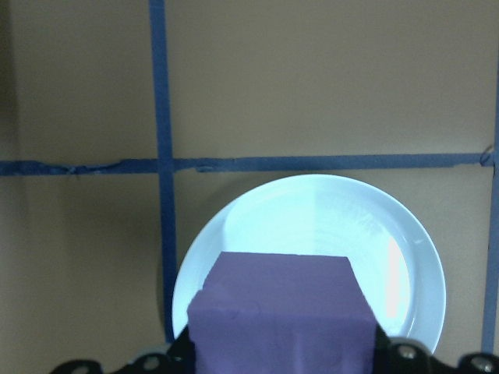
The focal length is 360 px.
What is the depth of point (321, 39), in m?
0.244
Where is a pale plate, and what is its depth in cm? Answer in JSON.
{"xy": [323, 214], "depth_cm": 25.2}
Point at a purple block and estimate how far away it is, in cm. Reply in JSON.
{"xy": [267, 313], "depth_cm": 12.0}
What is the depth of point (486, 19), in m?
0.249
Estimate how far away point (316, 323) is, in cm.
11.9
